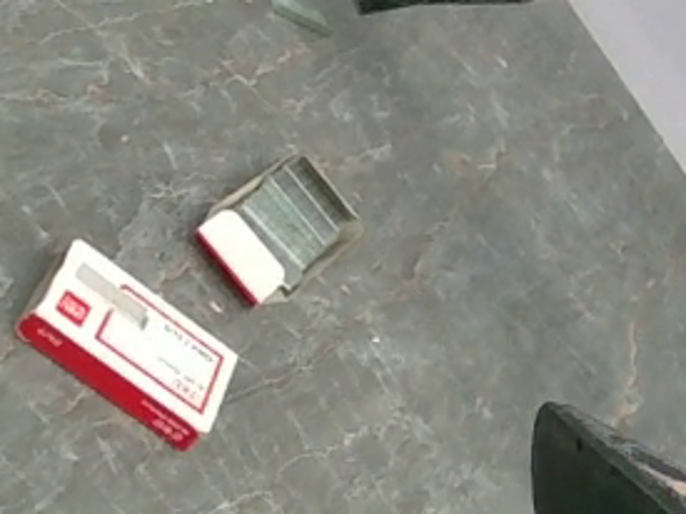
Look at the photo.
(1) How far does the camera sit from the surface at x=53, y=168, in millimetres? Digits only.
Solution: 373
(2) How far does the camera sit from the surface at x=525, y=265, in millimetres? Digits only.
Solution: 551
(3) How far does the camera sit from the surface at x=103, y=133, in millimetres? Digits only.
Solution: 399
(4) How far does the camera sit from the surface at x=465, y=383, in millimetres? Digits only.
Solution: 467
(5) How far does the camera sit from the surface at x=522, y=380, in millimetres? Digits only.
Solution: 497
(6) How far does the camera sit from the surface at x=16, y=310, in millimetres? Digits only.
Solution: 331
